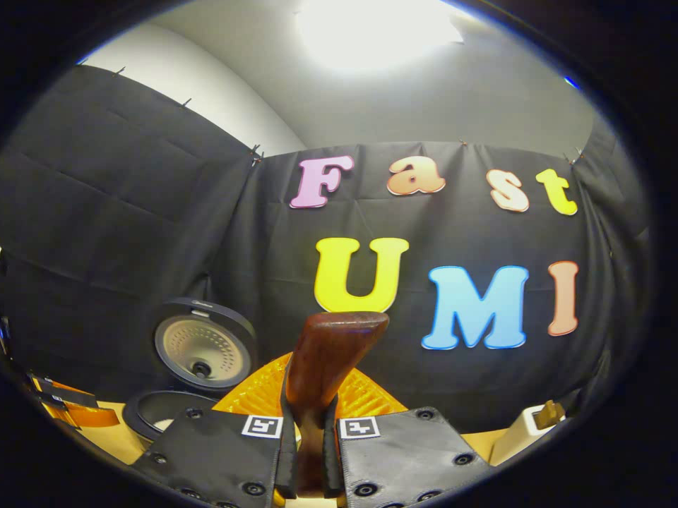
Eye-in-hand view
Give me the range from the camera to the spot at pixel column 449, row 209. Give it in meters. 0.773
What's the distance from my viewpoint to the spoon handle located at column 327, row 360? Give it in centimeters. 7.5
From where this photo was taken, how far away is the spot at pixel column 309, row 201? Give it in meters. 0.952
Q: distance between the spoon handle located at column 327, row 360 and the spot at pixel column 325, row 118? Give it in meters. 2.530
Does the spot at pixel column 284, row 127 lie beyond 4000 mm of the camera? no
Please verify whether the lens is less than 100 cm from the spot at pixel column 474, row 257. yes
